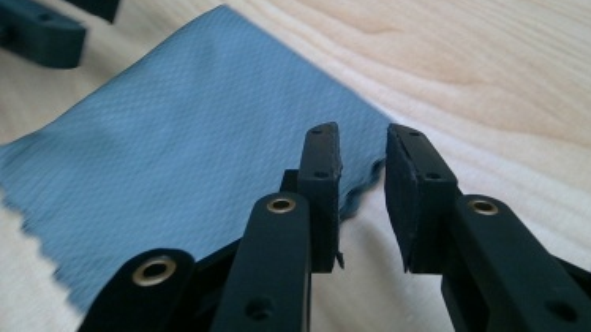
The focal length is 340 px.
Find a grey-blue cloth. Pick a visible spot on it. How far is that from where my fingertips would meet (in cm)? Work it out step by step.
Where the fingertips would meet: at (361, 168), depth ≈ 11.2 cm
Grey-blue cloth: at (143, 174), depth ≈ 14.0 cm
Forward = object depth − fingertip depth = 14.0 − 11.2 = 2.8 cm
Right of the fingertips ≈ -8.7 cm
Down from the fingertips ≈ 0.5 cm
Total distance = √(forward² + right² + down²) = √(2.8² + (-8.7)² + 0.5²) = 9.2 cm
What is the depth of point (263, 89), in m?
0.159
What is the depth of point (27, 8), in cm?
11.1
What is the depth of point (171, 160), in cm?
14.2
